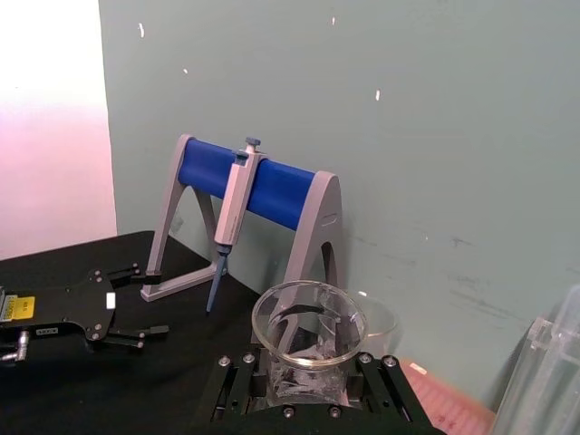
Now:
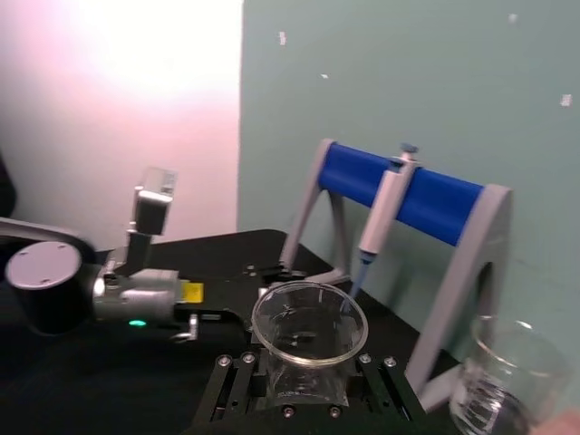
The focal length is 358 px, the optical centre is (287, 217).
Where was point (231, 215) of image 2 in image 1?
[110, 220]
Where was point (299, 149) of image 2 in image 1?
[169, 146]
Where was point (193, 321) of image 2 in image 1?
[22, 339]
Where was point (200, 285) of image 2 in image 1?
[31, 299]
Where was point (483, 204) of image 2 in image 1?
[315, 189]
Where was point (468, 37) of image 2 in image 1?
[302, 36]
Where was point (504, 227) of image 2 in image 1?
[335, 208]
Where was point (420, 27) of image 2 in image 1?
[263, 25]
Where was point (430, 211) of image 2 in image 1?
[274, 199]
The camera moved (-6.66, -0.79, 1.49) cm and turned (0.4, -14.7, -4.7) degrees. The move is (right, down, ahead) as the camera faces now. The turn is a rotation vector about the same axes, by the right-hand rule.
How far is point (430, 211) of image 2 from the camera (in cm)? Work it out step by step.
Same point in image 1: (274, 199)
Lens distortion: small
With the camera's turn undone = (274, 199) rotated by (-0.4, 14.7, 4.7) degrees = (369, 204)
Parallax in x = 369 - 430 = -61 px
Pixels from centre = 369 - 287 = 82 px
Depth = (focal length * move right - pixels from centre * move ahead) / parallax = (358 * (-6.66) - 82 * 1.49) / (-61) = (-2384.28 - 122.18) / (-61) = -2506.46 / (-61) = 41.1 cm
